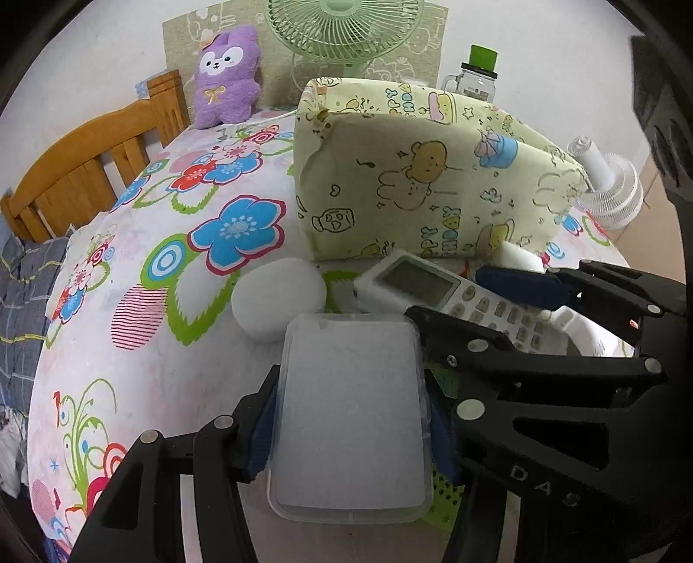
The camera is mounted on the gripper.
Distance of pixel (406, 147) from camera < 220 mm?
Yes
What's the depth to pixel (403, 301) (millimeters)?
Approximately 133 mm
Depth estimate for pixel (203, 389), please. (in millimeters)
Approximately 124 mm
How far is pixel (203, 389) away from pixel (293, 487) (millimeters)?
Approximately 81 mm
